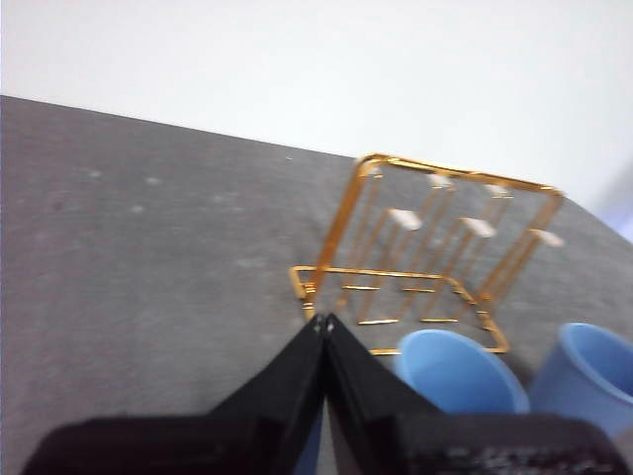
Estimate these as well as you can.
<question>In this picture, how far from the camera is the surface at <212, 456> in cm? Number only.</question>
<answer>5.2</answer>
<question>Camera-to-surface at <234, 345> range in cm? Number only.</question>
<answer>38.3</answer>
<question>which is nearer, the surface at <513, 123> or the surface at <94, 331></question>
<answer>surface at <94, 331></answer>
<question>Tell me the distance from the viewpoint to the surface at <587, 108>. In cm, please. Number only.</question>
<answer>98.5</answer>
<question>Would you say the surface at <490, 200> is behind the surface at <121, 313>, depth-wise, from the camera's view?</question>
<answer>Yes</answer>
